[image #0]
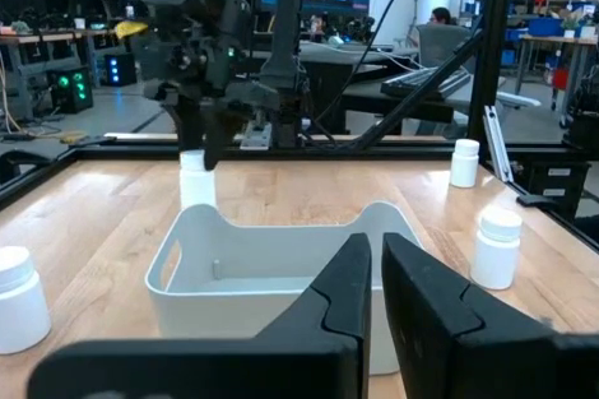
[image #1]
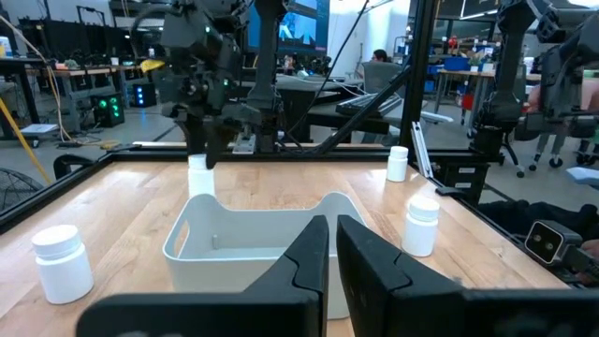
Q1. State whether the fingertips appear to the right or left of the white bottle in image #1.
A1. Right

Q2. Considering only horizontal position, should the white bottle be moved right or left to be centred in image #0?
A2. Right

